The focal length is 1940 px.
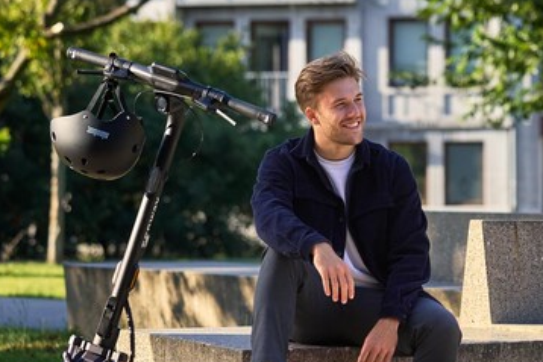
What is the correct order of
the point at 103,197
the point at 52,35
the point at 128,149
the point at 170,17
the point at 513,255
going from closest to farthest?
1. the point at 128,149
2. the point at 513,255
3. the point at 52,35
4. the point at 103,197
5. the point at 170,17

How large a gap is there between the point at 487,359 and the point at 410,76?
25.0 m

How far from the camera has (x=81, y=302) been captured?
1484cm

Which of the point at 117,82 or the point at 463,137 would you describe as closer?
the point at 117,82

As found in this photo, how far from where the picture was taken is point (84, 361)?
6.31 metres

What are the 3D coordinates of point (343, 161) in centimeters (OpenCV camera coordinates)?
(27, -7, 721)

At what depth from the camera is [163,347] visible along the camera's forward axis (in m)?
7.52

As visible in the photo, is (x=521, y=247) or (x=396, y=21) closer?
(x=521, y=247)

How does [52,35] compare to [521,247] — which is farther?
[52,35]

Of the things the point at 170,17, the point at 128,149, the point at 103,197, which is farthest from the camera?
the point at 170,17

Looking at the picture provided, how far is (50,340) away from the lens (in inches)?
570

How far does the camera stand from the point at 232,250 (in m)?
39.6

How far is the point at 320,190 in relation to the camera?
282 inches

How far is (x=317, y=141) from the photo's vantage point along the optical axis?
7178 millimetres

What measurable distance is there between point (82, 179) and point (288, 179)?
30.9 meters

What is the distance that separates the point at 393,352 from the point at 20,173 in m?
30.5

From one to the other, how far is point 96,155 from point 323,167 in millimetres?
1154

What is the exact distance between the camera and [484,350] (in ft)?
25.0

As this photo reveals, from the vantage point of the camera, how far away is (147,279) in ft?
46.3

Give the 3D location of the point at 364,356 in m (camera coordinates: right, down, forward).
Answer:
(0.34, 0.63, 6.96)

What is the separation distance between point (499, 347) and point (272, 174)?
125cm

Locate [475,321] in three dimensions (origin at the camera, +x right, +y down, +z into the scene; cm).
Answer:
(92, 63, 867)

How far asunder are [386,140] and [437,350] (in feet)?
142
